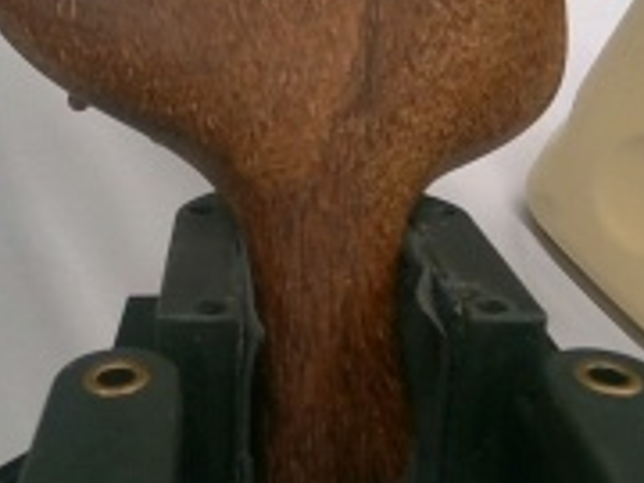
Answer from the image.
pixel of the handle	(323, 366)
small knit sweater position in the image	Not in the image
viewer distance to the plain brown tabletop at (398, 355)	Not found
